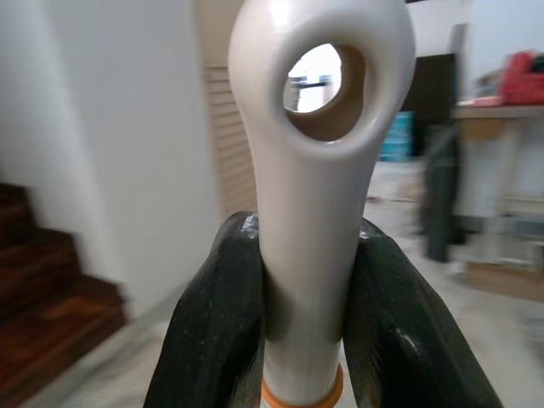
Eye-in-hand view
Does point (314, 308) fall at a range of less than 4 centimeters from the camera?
no

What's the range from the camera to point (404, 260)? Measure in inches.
Maybe 2.8 inches.

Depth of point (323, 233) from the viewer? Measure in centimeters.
Roughly 6.3 centimeters from the viewpoint.

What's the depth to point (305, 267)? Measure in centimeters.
Point (305, 267) sits about 6.7 centimeters away.

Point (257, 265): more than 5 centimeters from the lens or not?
yes

